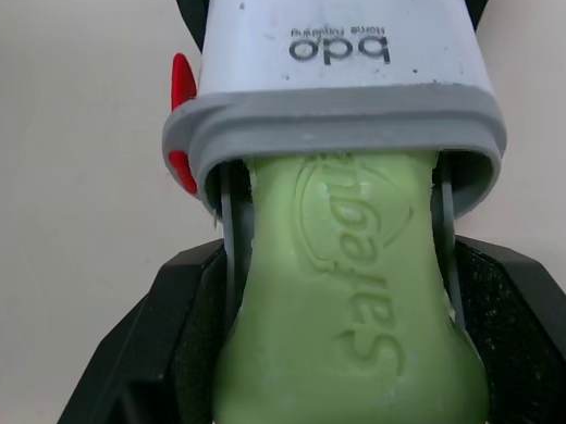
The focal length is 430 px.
The camera depth at point (444, 416) is 6.7 centimetres.
Point (400, 407) appears at a camera distance of 6.6 centimetres.
Measured from the camera, the green soap bar at (357, 340) is 6.8 centimetres away.
The estimated distance from the green soap bar at (357, 340) to point (442, 104) is 4.5 centimetres.
Seen from the camera, point (333, 413) lies at a depth of 6.6 centimetres.
